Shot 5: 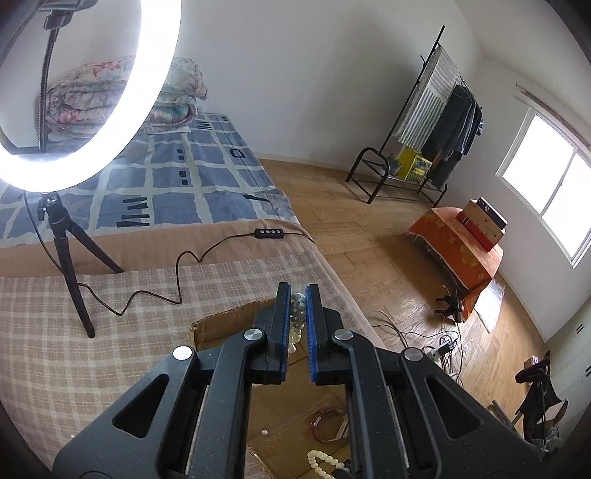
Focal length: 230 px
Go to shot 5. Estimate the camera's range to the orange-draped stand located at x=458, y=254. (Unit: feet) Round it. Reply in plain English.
About 4 feet from the camera.

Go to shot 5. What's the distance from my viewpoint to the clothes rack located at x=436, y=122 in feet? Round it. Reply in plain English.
It's about 5 feet away.

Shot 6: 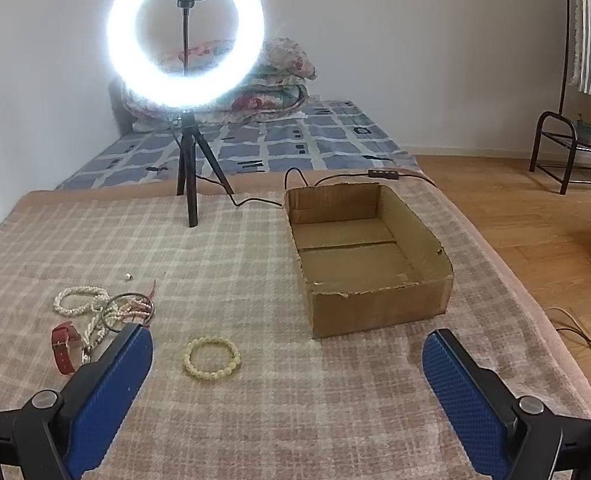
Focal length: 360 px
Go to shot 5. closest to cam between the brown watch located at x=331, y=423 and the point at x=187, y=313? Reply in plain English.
The brown watch located at x=331, y=423 is nearer the lens.

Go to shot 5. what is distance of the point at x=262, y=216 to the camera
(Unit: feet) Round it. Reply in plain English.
2 feet or so.

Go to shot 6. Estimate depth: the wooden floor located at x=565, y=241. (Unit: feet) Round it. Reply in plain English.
Roughly 4 feet from the viewpoint.

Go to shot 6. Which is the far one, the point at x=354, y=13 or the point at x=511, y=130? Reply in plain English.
The point at x=511, y=130.

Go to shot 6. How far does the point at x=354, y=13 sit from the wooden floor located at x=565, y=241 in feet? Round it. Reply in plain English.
Straight line: 5 feet.

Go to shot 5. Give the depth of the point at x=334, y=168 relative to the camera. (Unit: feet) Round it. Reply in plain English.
7 feet or so.

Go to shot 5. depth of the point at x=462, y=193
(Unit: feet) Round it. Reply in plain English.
Depth: 8 feet.

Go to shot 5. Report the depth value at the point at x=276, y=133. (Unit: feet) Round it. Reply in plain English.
Approximately 5 feet.

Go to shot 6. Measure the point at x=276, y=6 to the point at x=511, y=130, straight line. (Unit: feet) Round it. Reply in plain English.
Straight line: 5 feet.

